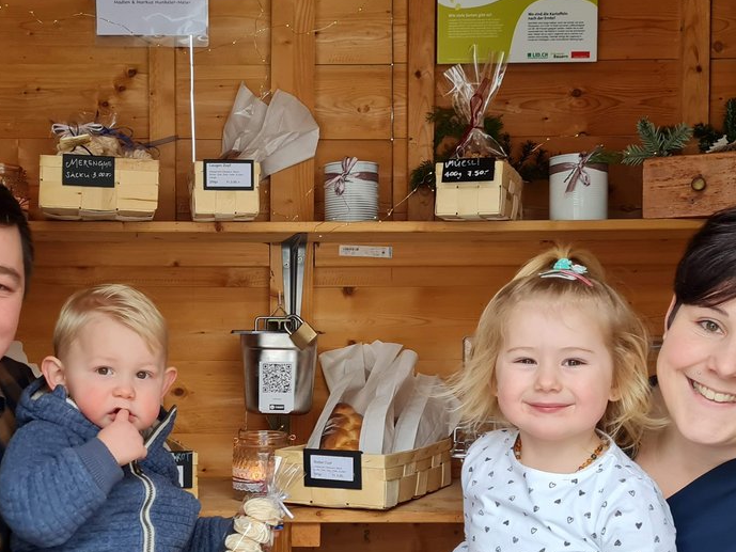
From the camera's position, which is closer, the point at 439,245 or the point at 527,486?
the point at 527,486

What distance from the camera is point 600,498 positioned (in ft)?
4.91

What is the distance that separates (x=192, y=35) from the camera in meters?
2.54

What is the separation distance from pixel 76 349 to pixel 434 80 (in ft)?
4.37

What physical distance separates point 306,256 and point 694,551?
1299 mm

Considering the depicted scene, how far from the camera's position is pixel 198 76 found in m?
2.57

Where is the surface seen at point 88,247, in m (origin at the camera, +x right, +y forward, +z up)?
(-0.71, 2.51, 0.08)

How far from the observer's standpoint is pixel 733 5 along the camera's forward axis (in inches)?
106

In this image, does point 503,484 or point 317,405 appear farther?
point 317,405

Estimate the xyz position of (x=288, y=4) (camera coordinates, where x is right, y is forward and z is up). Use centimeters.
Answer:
(-20, 257, 68)

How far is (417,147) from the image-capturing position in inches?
103

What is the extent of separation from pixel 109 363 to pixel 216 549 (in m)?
0.42

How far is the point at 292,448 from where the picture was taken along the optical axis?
2207mm

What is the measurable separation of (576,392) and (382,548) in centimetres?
126

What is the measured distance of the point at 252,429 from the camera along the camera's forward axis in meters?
2.46

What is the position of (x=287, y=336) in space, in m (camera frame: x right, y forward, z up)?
(-0.19, 2.32, -0.14)

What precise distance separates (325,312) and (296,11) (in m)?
0.77

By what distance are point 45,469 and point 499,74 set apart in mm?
1425

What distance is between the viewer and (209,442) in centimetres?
256

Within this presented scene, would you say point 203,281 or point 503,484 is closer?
point 503,484

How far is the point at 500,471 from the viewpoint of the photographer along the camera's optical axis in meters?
1.62
